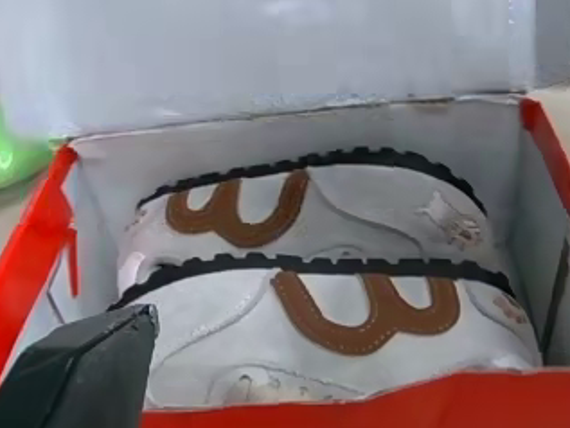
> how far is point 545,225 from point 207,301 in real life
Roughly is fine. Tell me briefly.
roughly 5 inches
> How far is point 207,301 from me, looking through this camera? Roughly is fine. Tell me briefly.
9 inches from the camera.
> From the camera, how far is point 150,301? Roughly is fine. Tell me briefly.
9 inches, roughly.
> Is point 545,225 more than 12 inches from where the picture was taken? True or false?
false
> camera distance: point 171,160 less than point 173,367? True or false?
false
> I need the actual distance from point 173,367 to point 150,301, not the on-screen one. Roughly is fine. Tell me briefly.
Best guess: 1 inch.
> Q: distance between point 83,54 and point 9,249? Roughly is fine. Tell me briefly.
Looks like 3 inches.
